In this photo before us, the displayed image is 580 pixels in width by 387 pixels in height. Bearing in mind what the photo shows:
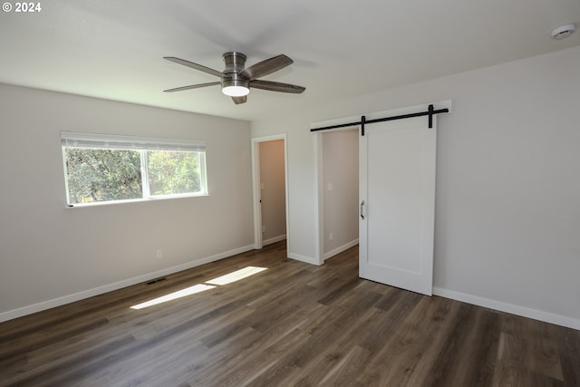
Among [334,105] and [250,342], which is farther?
[334,105]

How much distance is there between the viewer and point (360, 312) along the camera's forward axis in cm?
287

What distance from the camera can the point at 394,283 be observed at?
3463 mm

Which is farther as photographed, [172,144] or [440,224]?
[172,144]

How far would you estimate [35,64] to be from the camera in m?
2.30

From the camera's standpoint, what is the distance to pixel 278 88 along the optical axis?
224 cm

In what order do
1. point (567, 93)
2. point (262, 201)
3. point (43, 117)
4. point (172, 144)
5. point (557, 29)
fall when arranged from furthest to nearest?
point (262, 201) → point (172, 144) → point (43, 117) → point (567, 93) → point (557, 29)

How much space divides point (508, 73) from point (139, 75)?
359 centimetres

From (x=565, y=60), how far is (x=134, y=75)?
3933 mm

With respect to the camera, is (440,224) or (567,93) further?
(440,224)

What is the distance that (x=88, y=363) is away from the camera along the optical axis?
86.3 inches

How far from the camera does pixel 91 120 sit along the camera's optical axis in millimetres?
3320

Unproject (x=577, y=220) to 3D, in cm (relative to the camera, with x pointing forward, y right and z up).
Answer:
(239, 256, -24)

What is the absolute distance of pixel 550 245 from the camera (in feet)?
8.23

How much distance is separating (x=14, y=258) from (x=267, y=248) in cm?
351

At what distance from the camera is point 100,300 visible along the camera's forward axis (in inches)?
129

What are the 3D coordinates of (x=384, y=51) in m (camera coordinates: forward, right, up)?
(2.25, 0.79, 1.19)

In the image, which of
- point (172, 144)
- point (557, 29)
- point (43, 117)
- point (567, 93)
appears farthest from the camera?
point (172, 144)

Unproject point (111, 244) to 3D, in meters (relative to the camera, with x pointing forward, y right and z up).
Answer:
(3.53, -2.35, -0.67)

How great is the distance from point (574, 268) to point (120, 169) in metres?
5.12

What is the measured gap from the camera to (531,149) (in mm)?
2551

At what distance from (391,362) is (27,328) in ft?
11.5

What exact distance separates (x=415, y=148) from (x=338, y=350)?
2.31 metres
